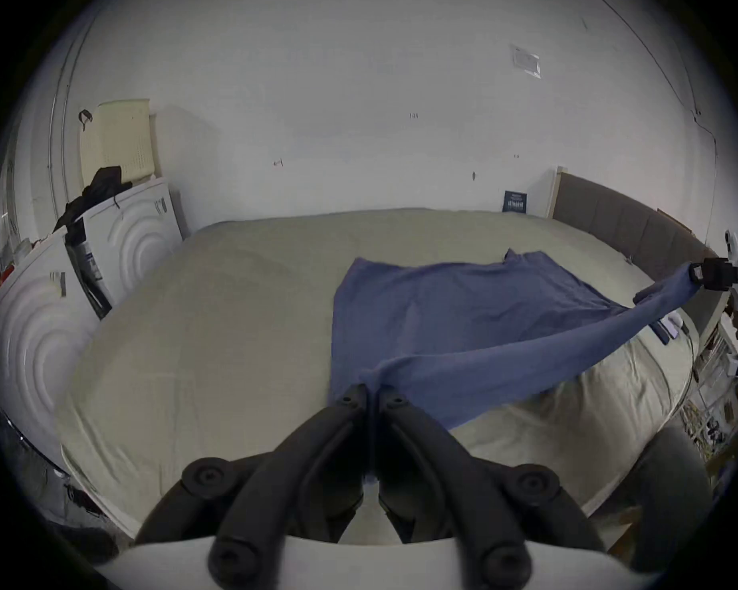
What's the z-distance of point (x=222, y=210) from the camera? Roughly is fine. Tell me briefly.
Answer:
Depth: 992 mm.
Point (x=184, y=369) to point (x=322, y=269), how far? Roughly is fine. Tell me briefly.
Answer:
~362 mm
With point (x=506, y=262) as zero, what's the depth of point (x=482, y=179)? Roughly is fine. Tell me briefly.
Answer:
About 490 mm further away.
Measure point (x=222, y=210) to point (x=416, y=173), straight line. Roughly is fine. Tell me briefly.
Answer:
About 1020 mm.
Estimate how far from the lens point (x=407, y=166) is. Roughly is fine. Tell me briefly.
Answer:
Depth: 963 mm.
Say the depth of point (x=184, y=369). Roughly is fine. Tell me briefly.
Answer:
The camera is 281 mm from point (x=184, y=369).
